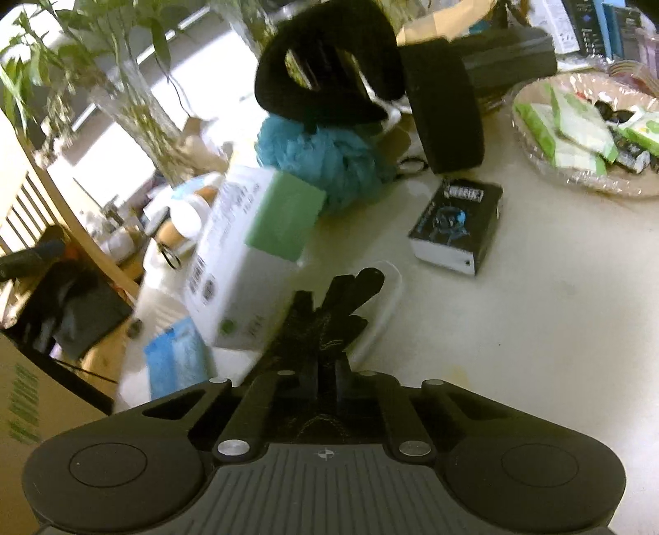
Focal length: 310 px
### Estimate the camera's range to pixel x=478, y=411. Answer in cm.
7.8cm

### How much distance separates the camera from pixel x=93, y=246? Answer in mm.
560mm

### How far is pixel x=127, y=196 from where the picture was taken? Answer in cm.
94.9cm

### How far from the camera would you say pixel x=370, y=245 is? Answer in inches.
9.6in

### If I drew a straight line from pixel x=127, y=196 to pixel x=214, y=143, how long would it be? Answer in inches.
30.8in

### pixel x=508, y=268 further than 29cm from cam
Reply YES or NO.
NO

